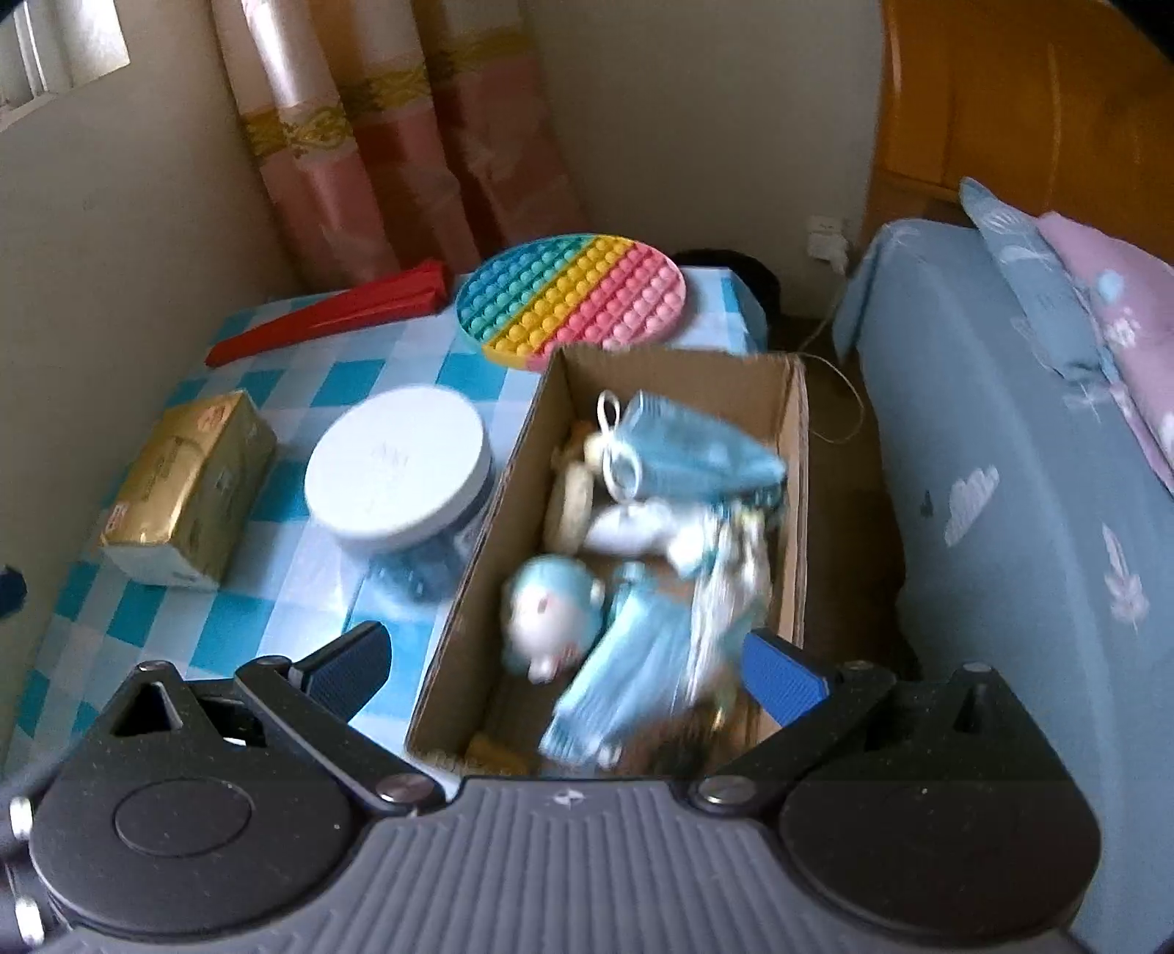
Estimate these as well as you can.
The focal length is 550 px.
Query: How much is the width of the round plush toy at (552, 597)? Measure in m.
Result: 0.043
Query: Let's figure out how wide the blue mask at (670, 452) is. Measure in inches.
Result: 1.7
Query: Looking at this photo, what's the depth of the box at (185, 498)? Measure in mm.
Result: 282
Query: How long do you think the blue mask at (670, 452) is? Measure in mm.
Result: 81
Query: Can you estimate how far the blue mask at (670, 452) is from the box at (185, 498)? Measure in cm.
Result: 29.0
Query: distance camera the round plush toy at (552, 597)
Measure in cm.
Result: 22.9
